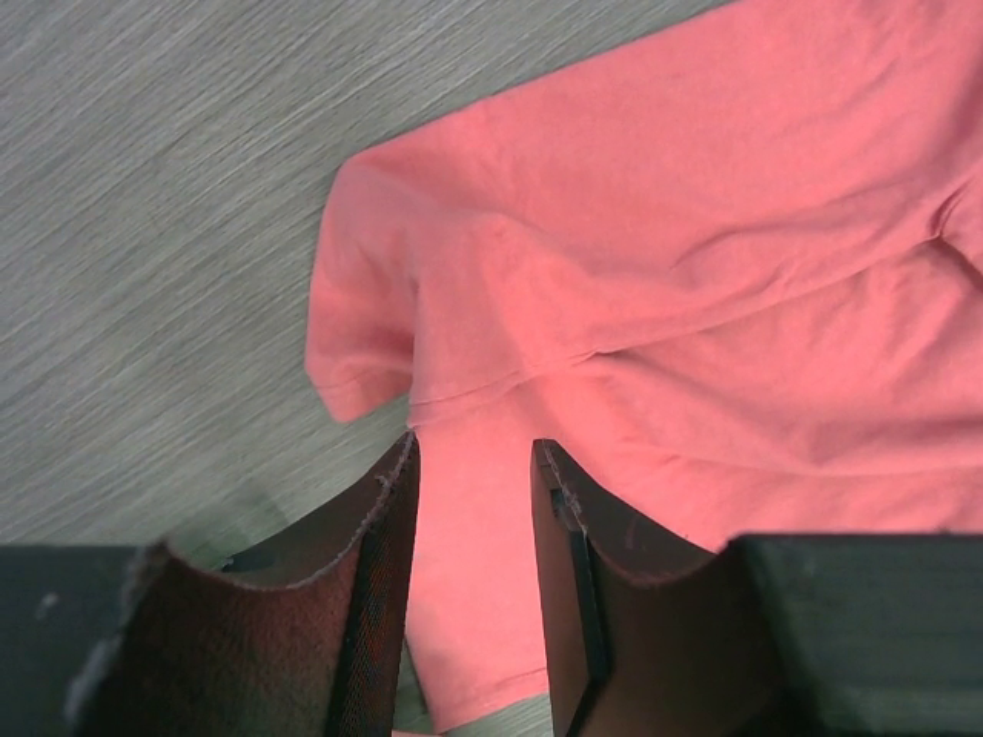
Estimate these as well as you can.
Prompt: How far in front of the end effector tip, along its axis, is the cloth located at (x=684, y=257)? Round it.
Response: 0.15 m

Prompt: Is the cloth left or right of the robot hand?
Response: right

